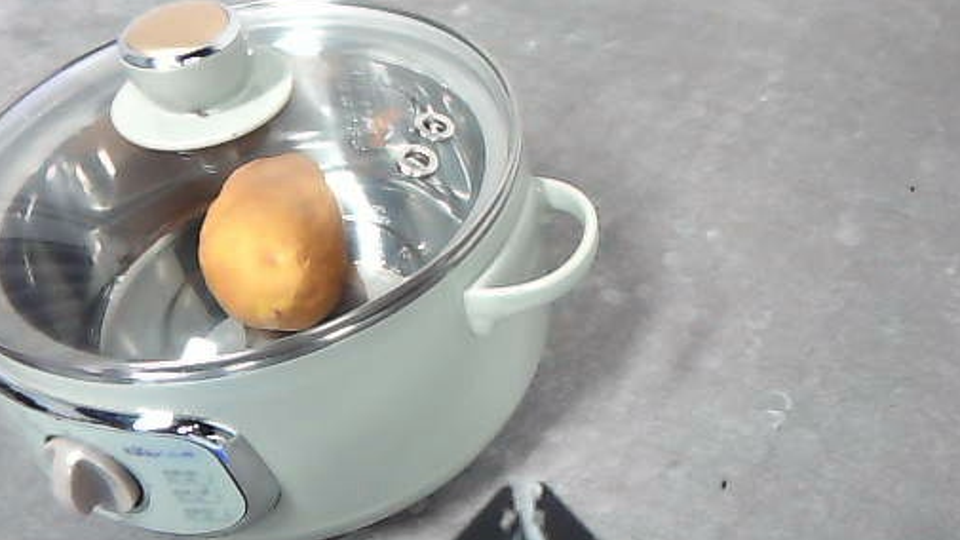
The pot at 181,421 remains still. In the picture, must the potato travel down or up to get to it?
Answer:
down
width of the pot at 181,421 less than 10 cm?
Answer:
no
To get to the pot at 181,421, what vertical direction in the photo does the lid need to move in?
Answer:
down
Taking the lid as the fixed target, in which direction, right or left, must the potato travel within the frame?
Answer:
left
Please say which way the pot at 181,421 must be moved horizontally for it to be centred in this photo.
Answer:
right
